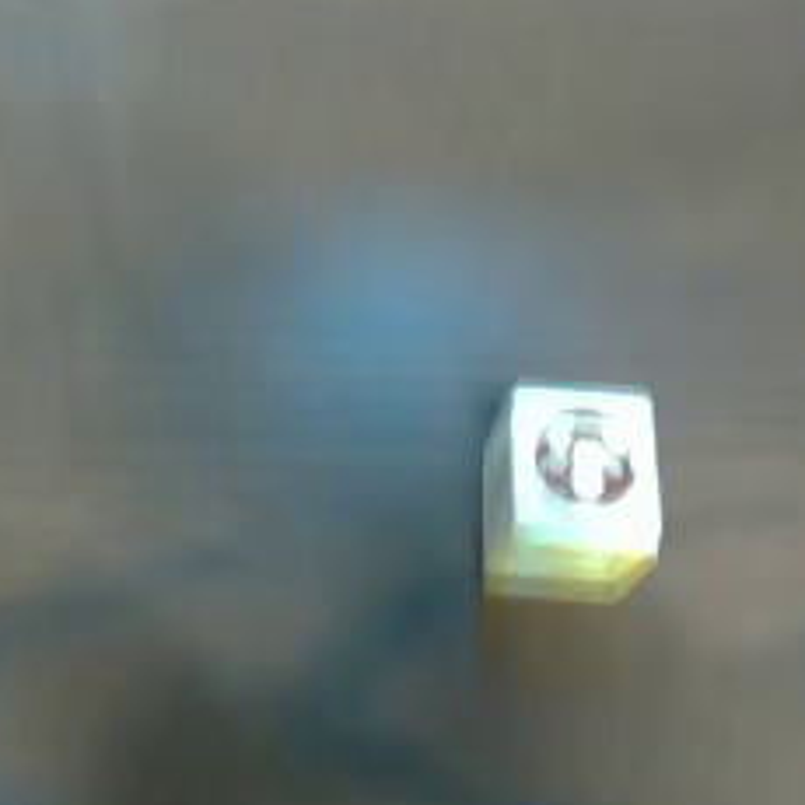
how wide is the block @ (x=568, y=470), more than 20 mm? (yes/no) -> Yes.
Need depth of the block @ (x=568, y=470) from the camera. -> Around 226 mm.
